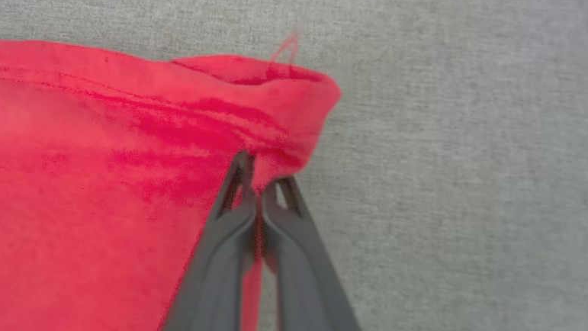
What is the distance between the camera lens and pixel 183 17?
6.37 inches

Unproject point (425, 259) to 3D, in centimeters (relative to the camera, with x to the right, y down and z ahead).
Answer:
(5.2, 3.7, 15.9)

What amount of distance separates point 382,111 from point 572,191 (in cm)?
8.7

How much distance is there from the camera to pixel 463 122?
0.167 metres

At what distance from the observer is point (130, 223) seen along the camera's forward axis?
5.92 inches

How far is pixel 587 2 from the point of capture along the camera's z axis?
7.27 inches

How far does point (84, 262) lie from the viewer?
0.481ft

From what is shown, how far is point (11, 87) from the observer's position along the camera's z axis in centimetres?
14.9

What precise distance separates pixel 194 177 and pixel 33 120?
74mm

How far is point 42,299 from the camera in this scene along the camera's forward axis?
5.63 inches

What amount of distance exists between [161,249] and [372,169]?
93 millimetres

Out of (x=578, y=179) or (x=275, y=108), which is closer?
(x=275, y=108)

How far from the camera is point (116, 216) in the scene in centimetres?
15.0

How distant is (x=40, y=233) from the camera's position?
0.479 feet

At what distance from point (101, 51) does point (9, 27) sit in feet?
0.159

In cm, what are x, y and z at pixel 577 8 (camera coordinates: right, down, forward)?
(13.5, -7.5, 18.3)

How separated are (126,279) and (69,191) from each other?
4.4 centimetres

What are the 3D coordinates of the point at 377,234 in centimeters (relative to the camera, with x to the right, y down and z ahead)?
(3.3, 2.7, 15.8)
